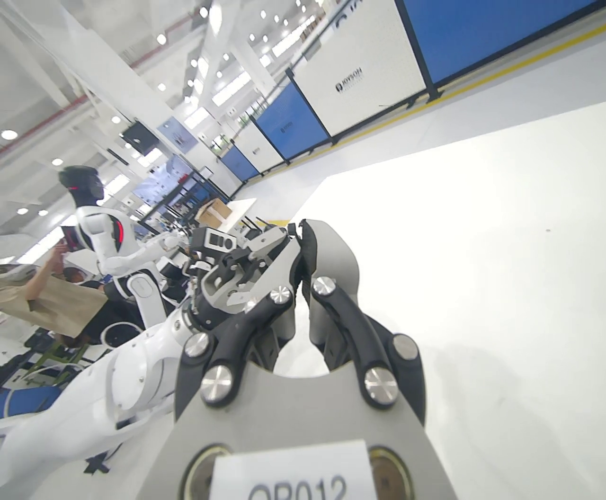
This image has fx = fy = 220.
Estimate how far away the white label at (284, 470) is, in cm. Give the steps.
True span ≈ 3.3 cm
Edge pixels: (214, 470), (370, 470)
Span in the image = 370 - 214 = 156 px
Depth = focal length * true span / span in the image = 220 * 3.3 / 156 = 4.7 cm
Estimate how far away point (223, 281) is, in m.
0.24
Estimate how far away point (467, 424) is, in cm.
17.4
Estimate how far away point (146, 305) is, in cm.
142.8
